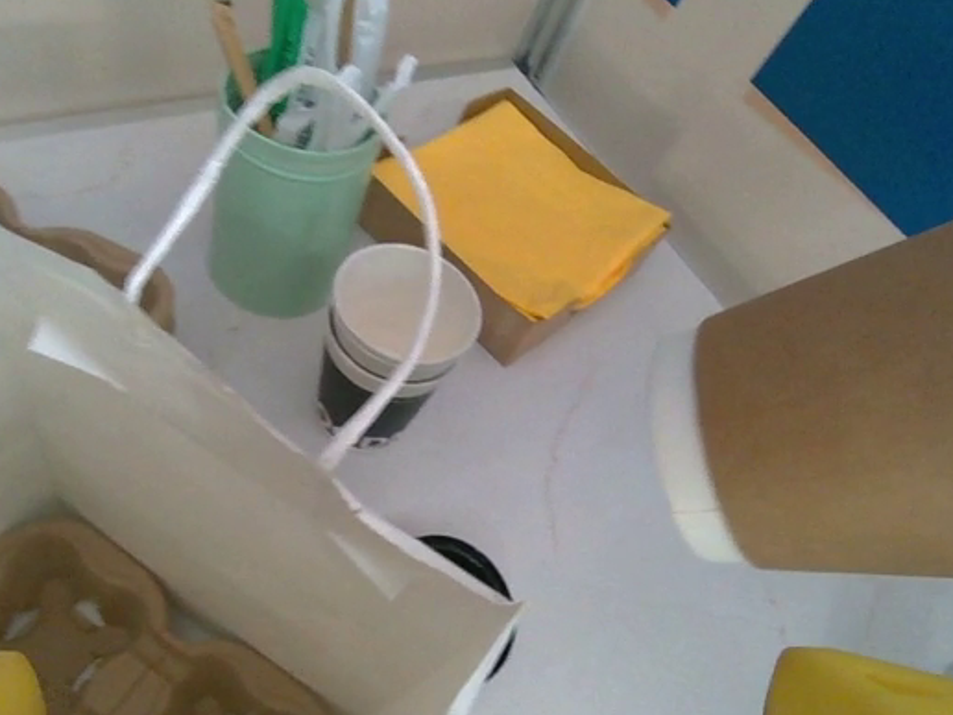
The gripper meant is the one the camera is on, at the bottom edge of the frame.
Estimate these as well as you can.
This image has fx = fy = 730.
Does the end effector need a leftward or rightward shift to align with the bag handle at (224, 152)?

left

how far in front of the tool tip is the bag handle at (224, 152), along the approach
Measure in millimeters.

156 millimeters

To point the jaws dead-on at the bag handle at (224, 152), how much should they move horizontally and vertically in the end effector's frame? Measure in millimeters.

52 millimeters to the left and 50 millimeters up

